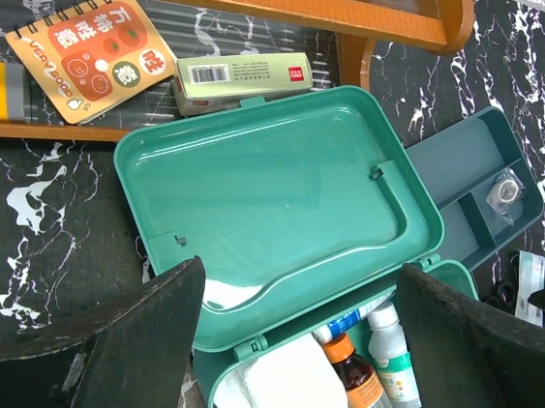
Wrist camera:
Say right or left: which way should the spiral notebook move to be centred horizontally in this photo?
Right
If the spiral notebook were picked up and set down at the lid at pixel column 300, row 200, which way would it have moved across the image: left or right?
Right
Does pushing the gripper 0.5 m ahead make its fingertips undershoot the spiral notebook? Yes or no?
No
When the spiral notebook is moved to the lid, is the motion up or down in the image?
Down
